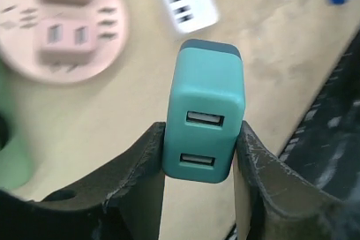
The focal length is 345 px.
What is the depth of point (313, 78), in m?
0.458
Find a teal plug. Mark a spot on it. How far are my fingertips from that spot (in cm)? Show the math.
Where the fingertips would meet: pixel (201, 128), depth ≈ 14.8 cm
Teal plug: pixel (203, 121), depth ≈ 11.7 cm
Forward = object depth - fingertip depth = 11.7 - 14.8 = -3.1 cm
Right of the fingertips ≈ 0.2 cm
Down from the fingertips ≈ -0.8 cm
Straight-line distance = sqrt(forward^2 + right^2 + down^2) = sqrt((-3.1)^2 + 0.2^2 + (-0.8)^2) = 3.2 cm
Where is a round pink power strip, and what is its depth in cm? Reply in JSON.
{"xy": [18, 36], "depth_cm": 27.5}
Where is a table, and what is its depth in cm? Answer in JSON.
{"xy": [287, 32], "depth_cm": 45.0}
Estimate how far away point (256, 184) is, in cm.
8.1
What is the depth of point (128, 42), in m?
0.347
